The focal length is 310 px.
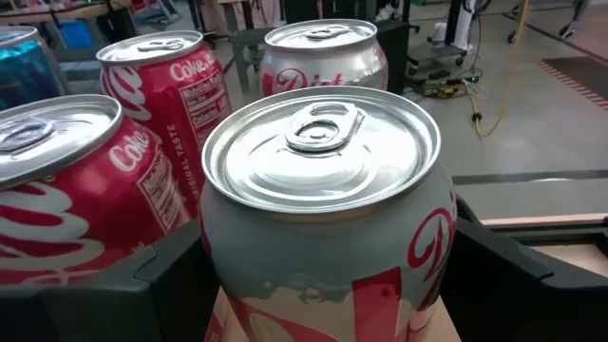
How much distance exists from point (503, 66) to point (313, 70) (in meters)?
3.648

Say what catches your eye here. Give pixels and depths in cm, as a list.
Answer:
- silver can (327, 205): 6.5 cm

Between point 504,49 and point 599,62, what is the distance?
2.665 feet

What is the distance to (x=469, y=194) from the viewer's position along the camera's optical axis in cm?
165.5

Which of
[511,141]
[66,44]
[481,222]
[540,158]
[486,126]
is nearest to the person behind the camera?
[481,222]

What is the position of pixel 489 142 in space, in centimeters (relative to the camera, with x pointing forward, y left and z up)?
(202.3, -124.1, 18.7)

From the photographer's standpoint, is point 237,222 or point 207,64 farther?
point 207,64

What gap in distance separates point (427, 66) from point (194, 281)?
138.12 inches

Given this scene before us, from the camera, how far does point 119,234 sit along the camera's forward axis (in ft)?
0.288

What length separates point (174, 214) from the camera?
4.35 inches

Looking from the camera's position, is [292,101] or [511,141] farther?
[511,141]

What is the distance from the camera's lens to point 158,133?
15.9 centimetres

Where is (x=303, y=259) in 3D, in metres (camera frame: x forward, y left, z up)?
(0.065, 0.000, -0.019)

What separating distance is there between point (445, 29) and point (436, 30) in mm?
87

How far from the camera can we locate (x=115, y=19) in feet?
9.159

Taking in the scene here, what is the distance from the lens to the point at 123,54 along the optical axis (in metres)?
0.156

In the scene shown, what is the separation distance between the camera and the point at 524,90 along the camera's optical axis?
257.4 centimetres

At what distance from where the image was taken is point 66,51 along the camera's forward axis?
9.005ft
